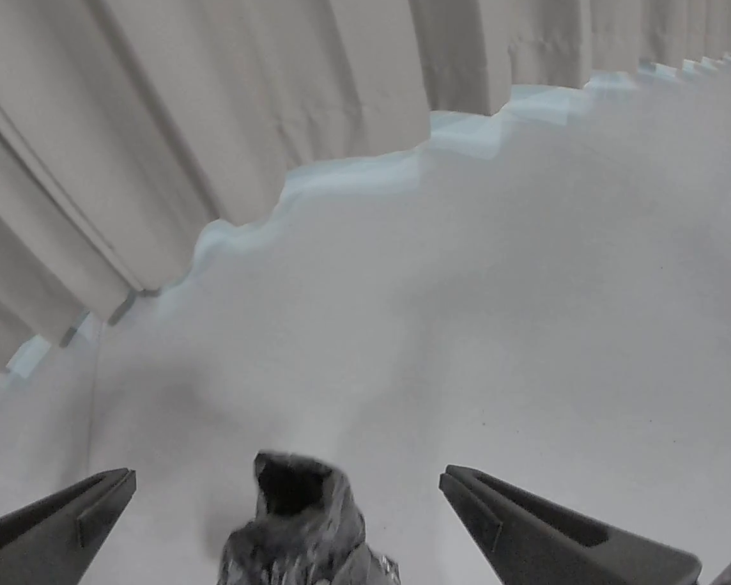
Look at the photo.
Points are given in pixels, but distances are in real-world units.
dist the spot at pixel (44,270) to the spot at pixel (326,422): 18.1 in
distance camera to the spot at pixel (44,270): 13.3 in
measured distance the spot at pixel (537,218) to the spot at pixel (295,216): 12.6 in
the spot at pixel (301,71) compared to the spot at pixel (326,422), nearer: the spot at pixel (326,422)
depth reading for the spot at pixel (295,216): 18.8 in
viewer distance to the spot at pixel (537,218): 15.1 in
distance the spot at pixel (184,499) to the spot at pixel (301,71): 20.3 in
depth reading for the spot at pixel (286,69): 15.3 in
